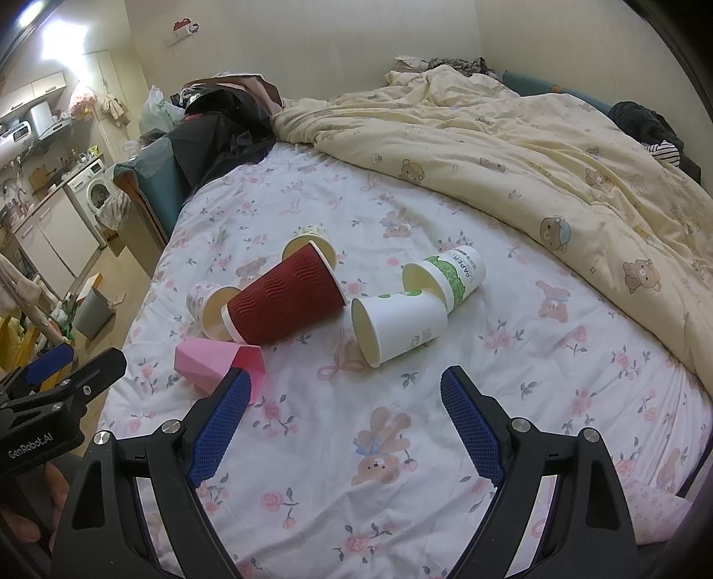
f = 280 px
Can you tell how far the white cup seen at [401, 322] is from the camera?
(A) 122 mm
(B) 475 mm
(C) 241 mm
(C)
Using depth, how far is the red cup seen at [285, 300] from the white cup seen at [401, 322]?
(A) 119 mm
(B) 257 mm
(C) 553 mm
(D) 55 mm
(A)
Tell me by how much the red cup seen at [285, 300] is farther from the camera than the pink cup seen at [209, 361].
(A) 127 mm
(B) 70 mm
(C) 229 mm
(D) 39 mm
(D)
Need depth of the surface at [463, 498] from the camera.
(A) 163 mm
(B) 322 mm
(A)
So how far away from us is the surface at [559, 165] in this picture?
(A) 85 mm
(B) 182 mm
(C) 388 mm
(C)
